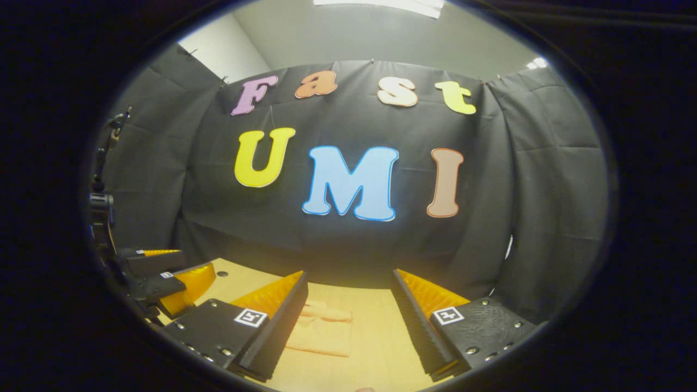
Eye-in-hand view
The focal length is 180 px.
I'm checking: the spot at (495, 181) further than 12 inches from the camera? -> yes
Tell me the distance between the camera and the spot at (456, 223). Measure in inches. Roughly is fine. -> ~25 inches
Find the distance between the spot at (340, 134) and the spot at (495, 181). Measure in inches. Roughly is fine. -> ~29 inches
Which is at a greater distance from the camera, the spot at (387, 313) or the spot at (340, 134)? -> the spot at (340, 134)
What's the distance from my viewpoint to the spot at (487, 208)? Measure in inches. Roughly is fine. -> ~23 inches
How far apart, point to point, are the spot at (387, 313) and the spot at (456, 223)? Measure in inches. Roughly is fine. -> ~19 inches
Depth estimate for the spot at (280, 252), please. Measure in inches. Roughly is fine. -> ~27 inches
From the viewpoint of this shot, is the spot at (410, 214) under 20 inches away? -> no
